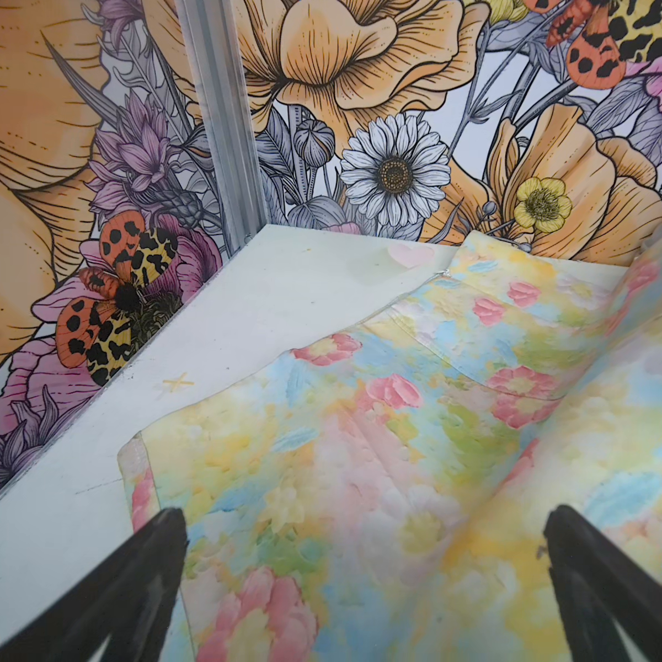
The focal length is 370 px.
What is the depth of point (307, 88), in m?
0.405
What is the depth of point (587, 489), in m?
0.131
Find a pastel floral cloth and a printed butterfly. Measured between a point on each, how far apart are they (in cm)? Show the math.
Pastel floral cloth: at (367, 479), depth ≈ 18.5 cm
Printed butterfly: at (95, 323), depth ≈ 31.7 cm
Gap across the image ≈ 24.3 cm
Depth gap = 31.7 - 18.5 = 13.2 cm
Total distance = sqrt(gap across the image^2 + depth gap^2) = sqrt(24.3^2 + 13.2^2) = 27.7 cm
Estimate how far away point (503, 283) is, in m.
0.354
